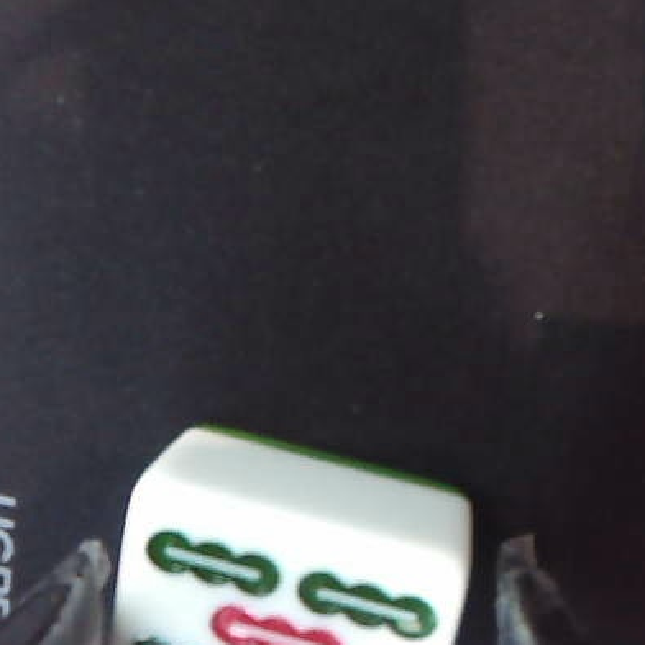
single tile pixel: (296,571)
